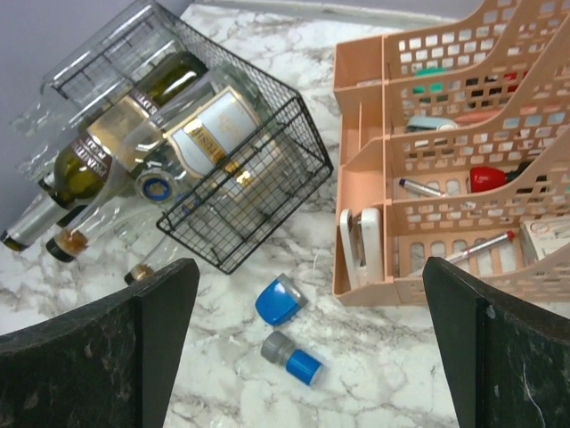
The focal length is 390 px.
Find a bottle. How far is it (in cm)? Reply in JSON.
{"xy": [75, 180], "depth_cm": 41.4}
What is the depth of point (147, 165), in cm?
36.0
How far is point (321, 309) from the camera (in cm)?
44.7
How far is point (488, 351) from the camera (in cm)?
9.4
